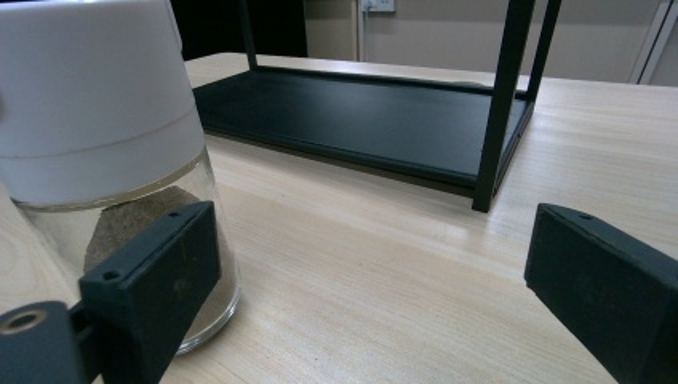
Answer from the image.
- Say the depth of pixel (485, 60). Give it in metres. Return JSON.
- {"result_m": 1.332}
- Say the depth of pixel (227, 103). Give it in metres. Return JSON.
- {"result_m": 0.407}
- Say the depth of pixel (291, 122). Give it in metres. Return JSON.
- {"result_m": 0.347}
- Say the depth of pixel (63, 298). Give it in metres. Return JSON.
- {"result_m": 0.183}
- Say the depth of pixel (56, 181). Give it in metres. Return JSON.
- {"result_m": 0.101}
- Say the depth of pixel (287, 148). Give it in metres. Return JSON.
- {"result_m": 0.322}
